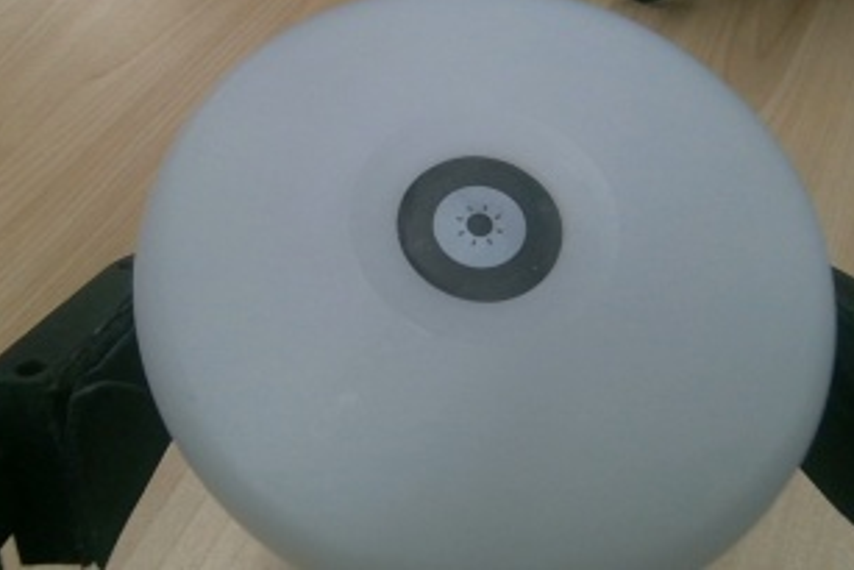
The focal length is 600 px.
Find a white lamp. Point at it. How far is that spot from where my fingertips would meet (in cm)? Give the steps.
Where the fingertips would meet: pixel (447, 271), depth ~ 11.2 cm
White lamp: pixel (485, 279), depth ~ 6.2 cm
Forward = object depth - fingertip depth = 6.2 - 11.2 = -5.0 cm
Right of the fingertips ~ -0.1 cm
Down from the fingertips ~ -0.2 cm
Total distance = sqrt(forward**2 + right**2 + down**2) = sqrt((-5.0)**2 + (-0.1)**2 + (-0.2)**2) = 5.0 cm
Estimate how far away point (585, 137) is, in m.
0.07
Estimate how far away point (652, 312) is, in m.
0.06
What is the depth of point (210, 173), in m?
0.07
